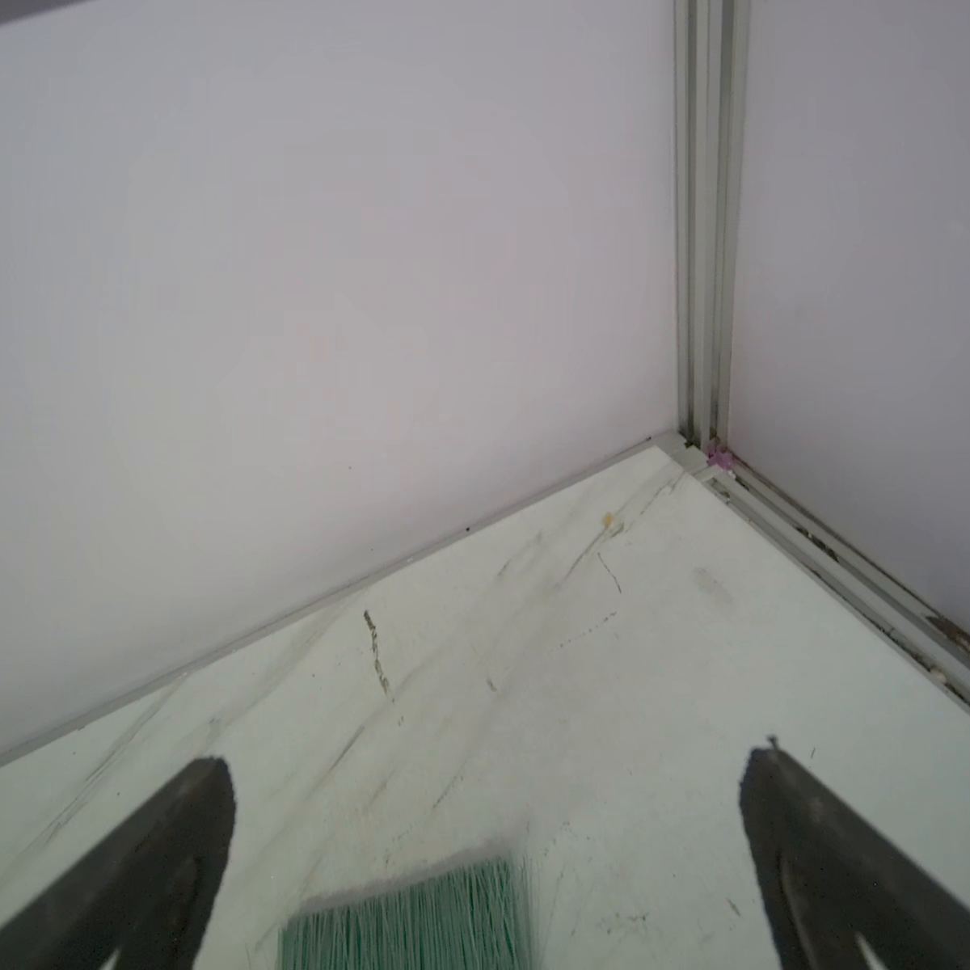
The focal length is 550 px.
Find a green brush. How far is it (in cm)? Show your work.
Position in the image: (455, 921)
Edge pixels: (303, 914), (528, 914)
Span in pixels = 528 - 303 = 225 px
Physical span ≈ 11.5 cm
Depth = focal length × physical span / span in pixels = 550 × 11.5 / 225 = 28.1 cm
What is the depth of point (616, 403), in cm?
48.0
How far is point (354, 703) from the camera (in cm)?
36.2
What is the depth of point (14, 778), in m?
0.381
